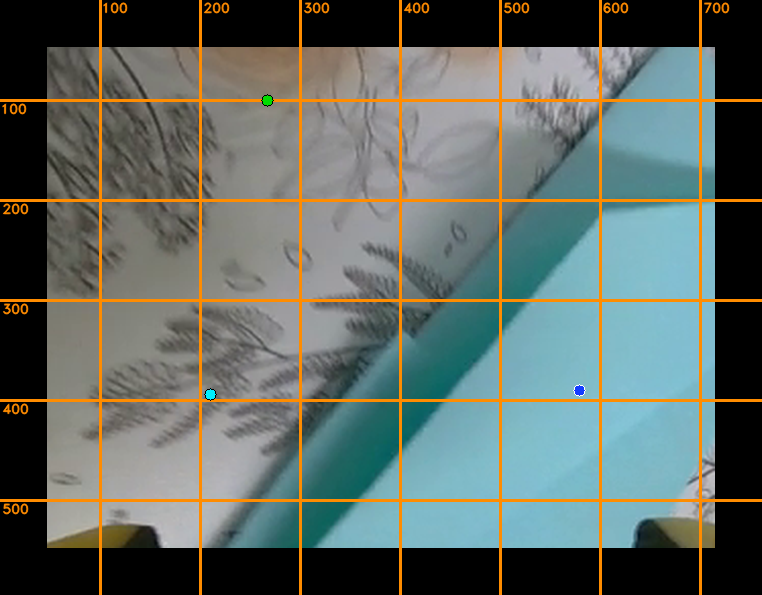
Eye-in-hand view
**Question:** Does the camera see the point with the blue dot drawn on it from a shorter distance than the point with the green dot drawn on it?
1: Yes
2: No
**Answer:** 2

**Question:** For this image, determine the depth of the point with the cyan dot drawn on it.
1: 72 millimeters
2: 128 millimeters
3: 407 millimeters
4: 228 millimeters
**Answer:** 2

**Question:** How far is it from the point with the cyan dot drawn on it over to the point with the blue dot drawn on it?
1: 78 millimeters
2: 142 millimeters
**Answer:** 1

